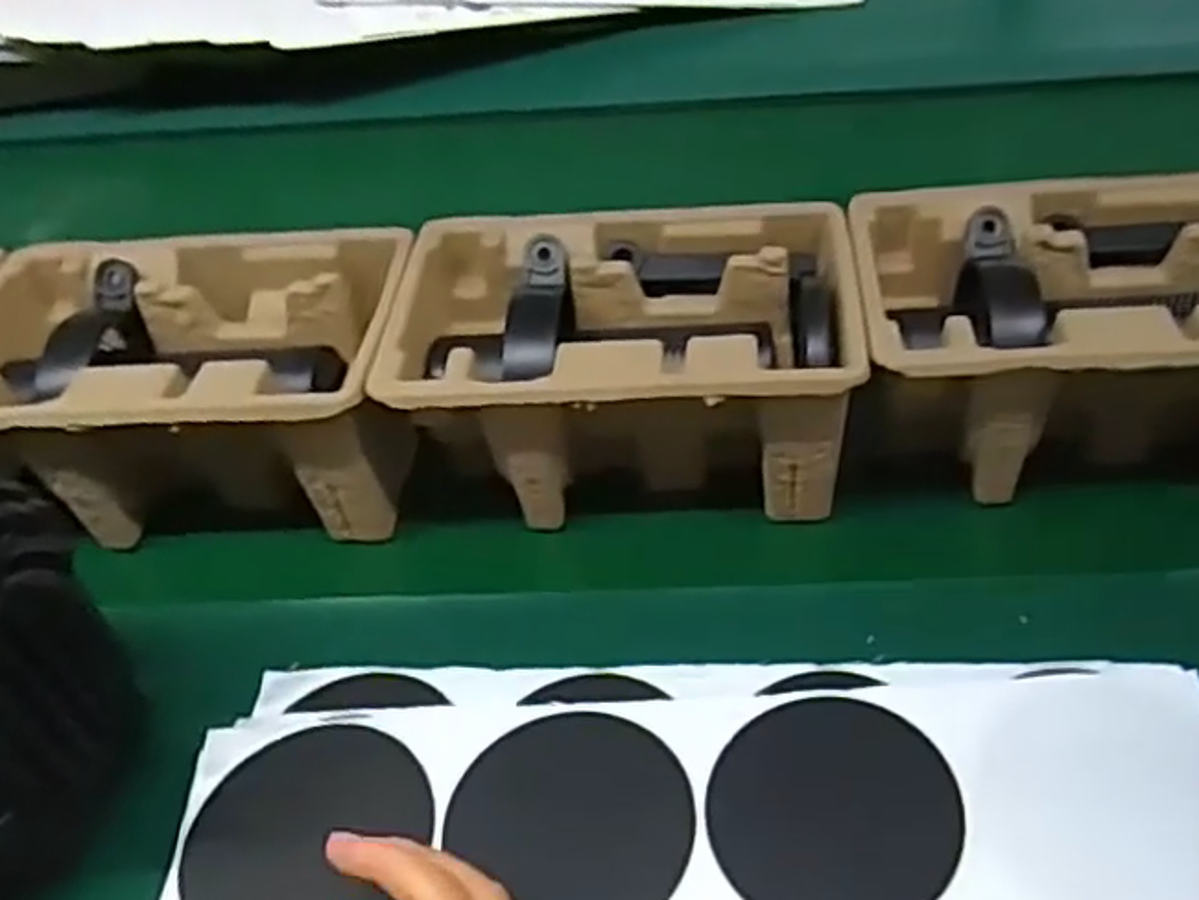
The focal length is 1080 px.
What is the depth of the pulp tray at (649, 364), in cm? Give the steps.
Edges: (367, 377), (870, 358)
True span ≈ 26.0 cm
Span in pixels = √((870 − 367)² + (377 − 358)²) = 503 px
Distance from the camera = focal length × true span / span in pixels = 1080 × 26.0 / 503 = 55.8 cm
